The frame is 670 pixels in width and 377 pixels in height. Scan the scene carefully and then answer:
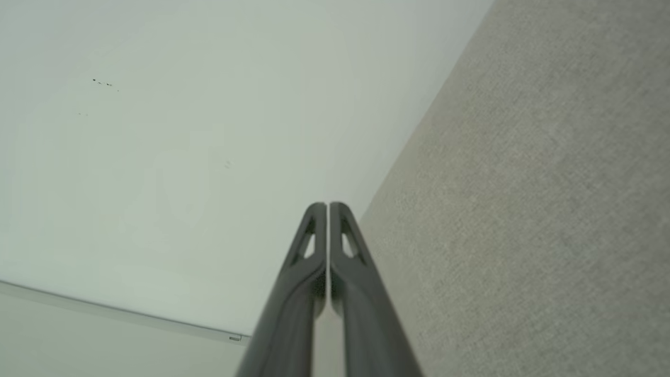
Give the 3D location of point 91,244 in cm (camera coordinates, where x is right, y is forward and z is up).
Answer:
(-64.7, 88.1, -14.7)

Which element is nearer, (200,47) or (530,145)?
(530,145)

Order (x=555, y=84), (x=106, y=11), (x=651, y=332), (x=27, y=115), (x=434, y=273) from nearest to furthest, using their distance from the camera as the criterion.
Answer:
(x=651, y=332)
(x=555, y=84)
(x=434, y=273)
(x=106, y=11)
(x=27, y=115)

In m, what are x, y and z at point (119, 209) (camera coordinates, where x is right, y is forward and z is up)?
(-0.521, 0.811, -0.050)

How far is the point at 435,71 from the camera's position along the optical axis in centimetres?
59.5

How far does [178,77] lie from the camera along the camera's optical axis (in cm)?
62.8

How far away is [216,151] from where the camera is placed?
2.321 feet

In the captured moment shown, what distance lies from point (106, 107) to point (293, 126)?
378 millimetres

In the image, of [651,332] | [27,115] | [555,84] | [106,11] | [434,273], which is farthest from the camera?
[27,115]

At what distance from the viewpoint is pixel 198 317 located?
1.040 m

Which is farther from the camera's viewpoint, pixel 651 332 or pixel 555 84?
pixel 555 84

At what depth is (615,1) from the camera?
0.656 ft

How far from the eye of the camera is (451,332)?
243 mm

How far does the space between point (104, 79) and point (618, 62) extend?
75.6 centimetres

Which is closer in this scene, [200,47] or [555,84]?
[555,84]

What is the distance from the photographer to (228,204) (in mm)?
782

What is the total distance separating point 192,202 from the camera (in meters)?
0.786

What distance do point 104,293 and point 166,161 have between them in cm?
55.5

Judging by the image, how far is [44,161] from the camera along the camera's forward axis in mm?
743

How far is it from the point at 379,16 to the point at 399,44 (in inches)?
2.18

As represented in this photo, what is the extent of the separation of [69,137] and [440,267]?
0.798m

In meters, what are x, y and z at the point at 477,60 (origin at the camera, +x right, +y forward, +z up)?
(0.137, 0.337, 0.124)

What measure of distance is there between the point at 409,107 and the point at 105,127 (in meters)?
0.612
